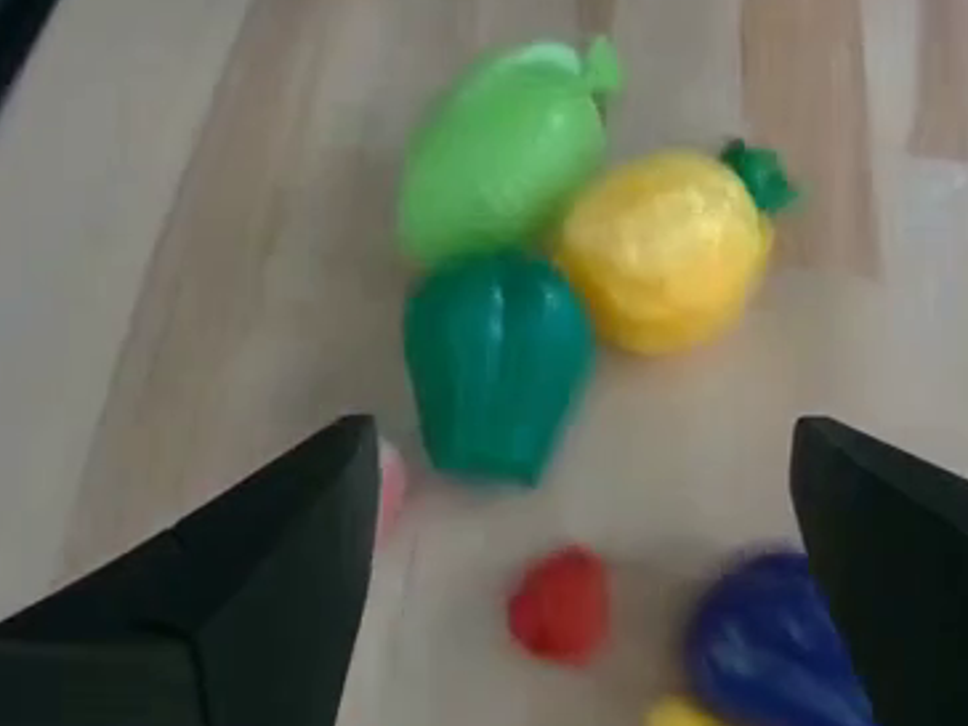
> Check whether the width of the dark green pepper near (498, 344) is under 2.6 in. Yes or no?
Yes.
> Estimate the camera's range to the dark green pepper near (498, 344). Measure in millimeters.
192 mm, roughly.
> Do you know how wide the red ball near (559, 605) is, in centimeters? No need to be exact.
Something like 2 cm.
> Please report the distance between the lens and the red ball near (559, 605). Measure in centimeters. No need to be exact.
That's 19 cm.
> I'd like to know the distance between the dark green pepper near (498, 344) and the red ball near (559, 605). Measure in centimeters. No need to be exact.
About 6 cm apart.
